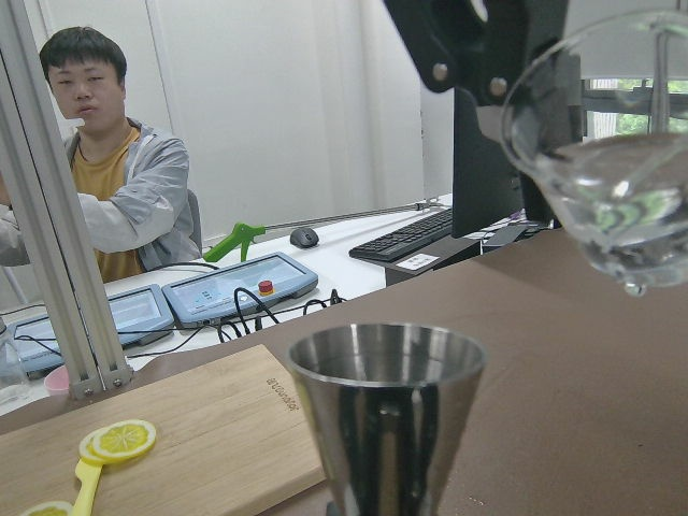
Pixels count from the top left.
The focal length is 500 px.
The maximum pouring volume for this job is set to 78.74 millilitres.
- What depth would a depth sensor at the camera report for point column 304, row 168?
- 2.86 m
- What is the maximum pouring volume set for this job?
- The maximum pouring volume is set to 78.74 millilitres.
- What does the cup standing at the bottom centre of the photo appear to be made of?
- Shiny metal
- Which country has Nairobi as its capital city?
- Nairobi is the capital city of Kenya.
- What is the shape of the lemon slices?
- Round and flat
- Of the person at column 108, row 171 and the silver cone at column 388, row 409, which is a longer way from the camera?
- The person
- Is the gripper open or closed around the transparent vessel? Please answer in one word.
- Closed
